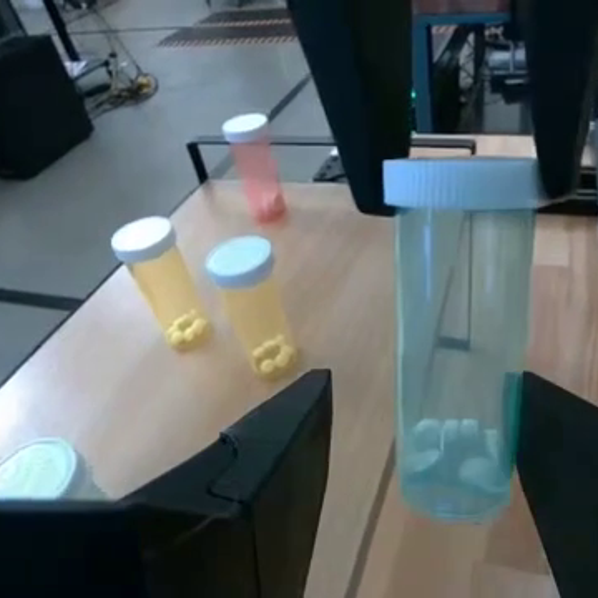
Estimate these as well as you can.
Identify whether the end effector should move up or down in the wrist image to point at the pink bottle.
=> up
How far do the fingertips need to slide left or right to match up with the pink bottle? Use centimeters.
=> left: 8.9 cm
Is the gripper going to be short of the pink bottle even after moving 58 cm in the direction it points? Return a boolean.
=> false
